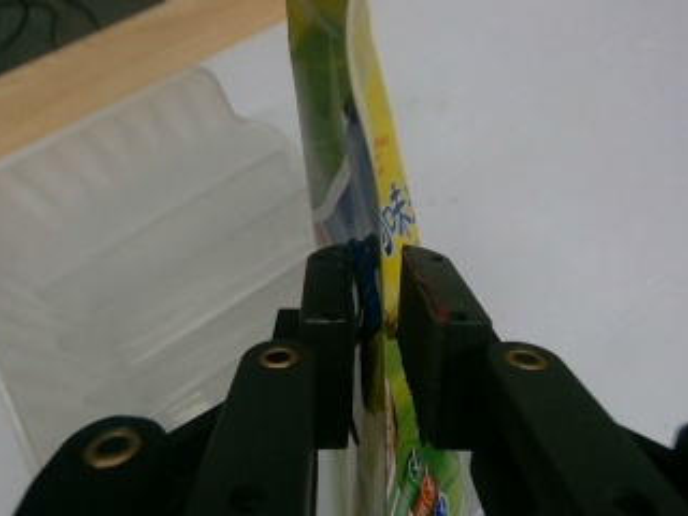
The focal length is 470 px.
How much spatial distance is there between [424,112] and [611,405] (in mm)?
197

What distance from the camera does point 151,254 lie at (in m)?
0.26

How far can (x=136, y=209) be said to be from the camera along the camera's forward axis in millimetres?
237

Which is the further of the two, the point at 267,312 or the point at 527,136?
the point at 527,136

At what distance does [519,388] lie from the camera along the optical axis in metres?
0.07

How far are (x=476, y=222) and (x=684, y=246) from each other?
0.12 meters

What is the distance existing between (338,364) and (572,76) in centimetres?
31.1

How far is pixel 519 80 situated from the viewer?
313 mm

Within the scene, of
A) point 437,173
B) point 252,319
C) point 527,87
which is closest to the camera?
point 252,319

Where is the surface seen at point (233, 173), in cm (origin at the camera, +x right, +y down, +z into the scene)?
(-6.3, -4.8, 26.1)

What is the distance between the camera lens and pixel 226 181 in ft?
0.92

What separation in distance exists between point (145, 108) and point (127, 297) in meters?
0.10

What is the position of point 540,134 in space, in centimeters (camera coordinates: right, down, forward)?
(12.3, -7.8, 29.6)

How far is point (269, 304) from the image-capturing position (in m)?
0.25

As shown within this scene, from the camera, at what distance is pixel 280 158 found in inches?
11.33

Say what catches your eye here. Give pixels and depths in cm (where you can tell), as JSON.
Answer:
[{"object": "thin pouch", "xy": [379, 216]}, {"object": "tray", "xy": [121, 280], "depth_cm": 24.9}]

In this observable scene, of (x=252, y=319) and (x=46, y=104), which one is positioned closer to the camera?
(x=252, y=319)

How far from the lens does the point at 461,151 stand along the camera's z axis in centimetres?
29.1
